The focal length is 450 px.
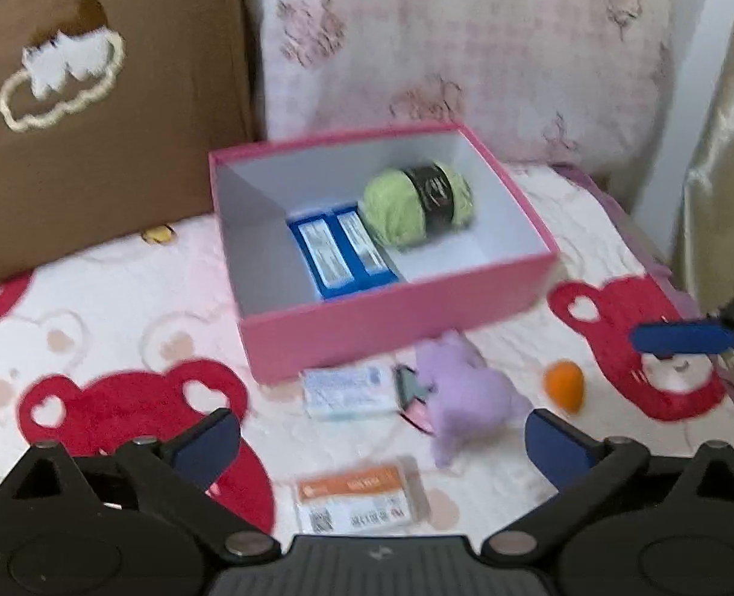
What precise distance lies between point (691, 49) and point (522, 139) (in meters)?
0.550

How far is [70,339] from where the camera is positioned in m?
0.393

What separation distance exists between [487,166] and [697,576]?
47.5 centimetres

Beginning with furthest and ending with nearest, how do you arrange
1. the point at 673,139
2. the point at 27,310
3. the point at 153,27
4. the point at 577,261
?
the point at 673,139 → the point at 577,261 → the point at 27,310 → the point at 153,27

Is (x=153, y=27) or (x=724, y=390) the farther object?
(x=724, y=390)

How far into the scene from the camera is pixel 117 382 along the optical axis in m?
0.376

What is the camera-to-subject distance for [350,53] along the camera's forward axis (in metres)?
0.421

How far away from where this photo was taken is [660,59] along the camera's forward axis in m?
0.539

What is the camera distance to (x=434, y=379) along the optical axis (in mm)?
392

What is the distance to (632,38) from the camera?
503 millimetres

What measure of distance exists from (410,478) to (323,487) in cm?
7.8

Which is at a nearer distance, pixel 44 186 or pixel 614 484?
pixel 614 484

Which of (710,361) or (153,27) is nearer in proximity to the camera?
(153,27)

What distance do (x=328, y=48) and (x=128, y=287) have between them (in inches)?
12.68

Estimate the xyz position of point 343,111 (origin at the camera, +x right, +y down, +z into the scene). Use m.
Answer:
(-0.027, -0.205, 0.468)

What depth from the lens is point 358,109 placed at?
470mm

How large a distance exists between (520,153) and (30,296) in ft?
2.078

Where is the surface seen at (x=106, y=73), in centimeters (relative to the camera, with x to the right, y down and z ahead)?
(-24.8, -21.7, 34.0)

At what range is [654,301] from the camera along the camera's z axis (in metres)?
0.495

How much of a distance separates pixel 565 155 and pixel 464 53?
22.8cm

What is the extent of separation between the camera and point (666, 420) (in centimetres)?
40.1

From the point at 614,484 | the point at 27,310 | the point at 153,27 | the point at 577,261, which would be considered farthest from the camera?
the point at 577,261

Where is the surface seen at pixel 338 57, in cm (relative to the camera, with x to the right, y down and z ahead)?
(-3.1, -24.8, 42.0)
